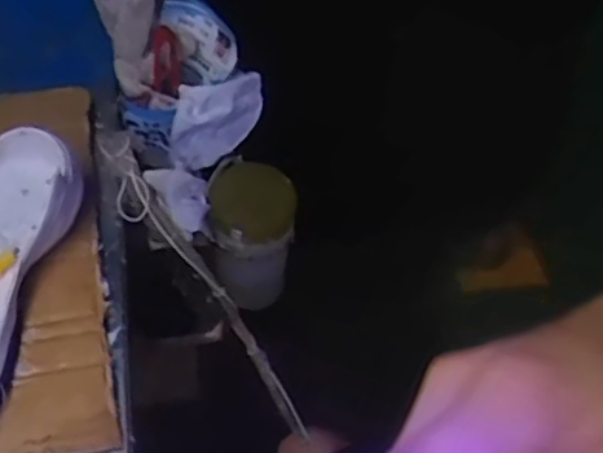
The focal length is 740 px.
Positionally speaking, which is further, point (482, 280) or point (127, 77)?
point (482, 280)

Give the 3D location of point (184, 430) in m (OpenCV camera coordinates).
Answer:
(-0.176, 0.307, 1.097)

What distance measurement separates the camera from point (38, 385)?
45.8 cm

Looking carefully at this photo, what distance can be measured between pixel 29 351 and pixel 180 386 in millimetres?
674

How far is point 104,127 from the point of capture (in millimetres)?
631

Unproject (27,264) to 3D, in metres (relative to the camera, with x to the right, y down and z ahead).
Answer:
(-0.190, 0.026, 0.499)

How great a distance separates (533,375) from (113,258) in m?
0.403

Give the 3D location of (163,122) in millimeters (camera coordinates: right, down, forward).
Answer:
(-118, -89, 625)

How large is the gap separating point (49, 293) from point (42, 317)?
0.020 metres

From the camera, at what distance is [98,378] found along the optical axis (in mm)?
462

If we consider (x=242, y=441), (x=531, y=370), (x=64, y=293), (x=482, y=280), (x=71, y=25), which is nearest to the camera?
(x=531, y=370)

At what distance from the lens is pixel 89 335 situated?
19.00 inches

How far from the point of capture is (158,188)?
24.46 inches

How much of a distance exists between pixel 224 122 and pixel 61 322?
0.238 m

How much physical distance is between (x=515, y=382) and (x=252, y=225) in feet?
1.515

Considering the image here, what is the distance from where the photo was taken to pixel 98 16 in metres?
0.598

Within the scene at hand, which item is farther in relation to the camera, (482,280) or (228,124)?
(482,280)

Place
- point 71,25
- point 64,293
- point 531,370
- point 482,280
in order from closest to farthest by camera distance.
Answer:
point 531,370, point 64,293, point 71,25, point 482,280

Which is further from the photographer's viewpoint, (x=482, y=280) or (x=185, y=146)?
(x=482, y=280)

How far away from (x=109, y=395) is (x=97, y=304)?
0.071 metres

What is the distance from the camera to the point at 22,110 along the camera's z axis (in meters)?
0.625

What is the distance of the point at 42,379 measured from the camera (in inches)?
18.13

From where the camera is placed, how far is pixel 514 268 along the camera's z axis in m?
1.490
